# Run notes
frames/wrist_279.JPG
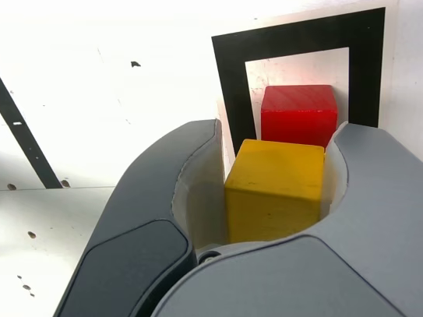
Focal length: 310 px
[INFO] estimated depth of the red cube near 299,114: 160 millimeters.
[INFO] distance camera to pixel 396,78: 175 millimeters.
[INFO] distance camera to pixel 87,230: 316 millimeters.
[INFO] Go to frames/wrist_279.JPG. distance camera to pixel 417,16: 156 millimeters.
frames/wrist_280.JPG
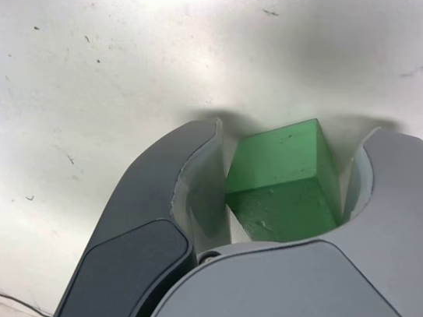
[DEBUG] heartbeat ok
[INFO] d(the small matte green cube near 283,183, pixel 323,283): 61 millimeters.
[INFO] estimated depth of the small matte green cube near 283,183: 114 millimeters.
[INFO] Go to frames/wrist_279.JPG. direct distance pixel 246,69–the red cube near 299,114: 52 millimeters.
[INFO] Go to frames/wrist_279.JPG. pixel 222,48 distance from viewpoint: 188 millimeters.
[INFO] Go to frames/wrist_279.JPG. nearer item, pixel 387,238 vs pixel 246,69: Pixel 387,238.
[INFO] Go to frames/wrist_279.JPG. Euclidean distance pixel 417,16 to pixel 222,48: 109 millimeters.
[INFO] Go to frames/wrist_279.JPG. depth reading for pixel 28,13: 203 millimeters.
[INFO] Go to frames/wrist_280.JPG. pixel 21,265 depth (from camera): 342 millimeters.
